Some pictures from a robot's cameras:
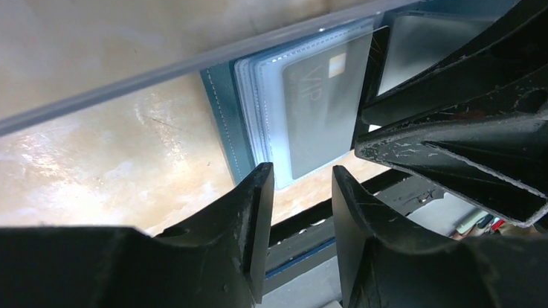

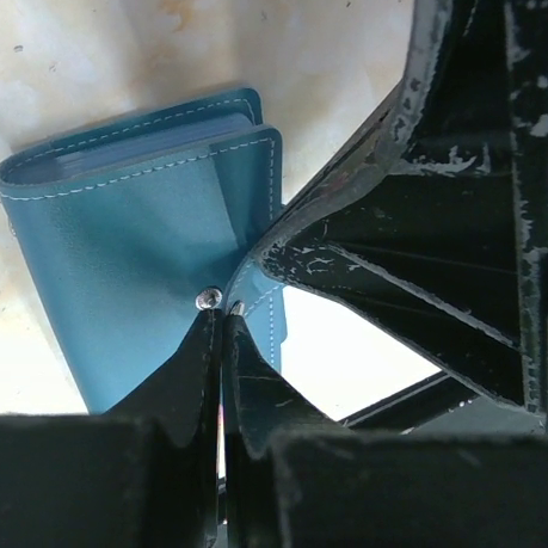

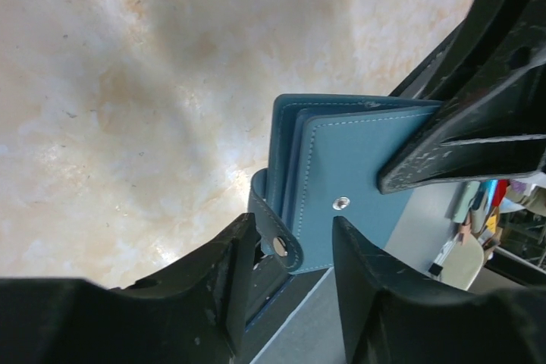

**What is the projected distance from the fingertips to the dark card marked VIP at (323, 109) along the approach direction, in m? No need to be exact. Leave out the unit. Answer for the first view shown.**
0.03

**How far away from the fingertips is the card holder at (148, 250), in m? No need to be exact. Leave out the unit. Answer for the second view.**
0.04

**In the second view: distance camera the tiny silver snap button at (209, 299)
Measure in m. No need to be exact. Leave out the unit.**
0.14

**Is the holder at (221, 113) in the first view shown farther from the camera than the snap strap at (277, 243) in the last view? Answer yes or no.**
no

